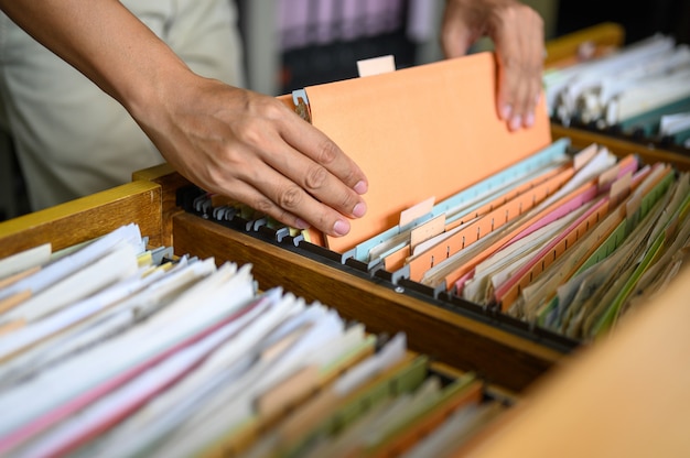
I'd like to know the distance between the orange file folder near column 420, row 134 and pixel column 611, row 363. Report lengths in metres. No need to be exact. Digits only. 0.5
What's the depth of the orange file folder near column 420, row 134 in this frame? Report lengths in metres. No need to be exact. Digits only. 1.4
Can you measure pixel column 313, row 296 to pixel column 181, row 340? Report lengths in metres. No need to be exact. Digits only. 0.2
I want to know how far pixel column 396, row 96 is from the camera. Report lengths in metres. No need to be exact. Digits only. 1.4
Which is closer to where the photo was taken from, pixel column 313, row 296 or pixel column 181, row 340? pixel column 181, row 340
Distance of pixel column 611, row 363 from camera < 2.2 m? yes
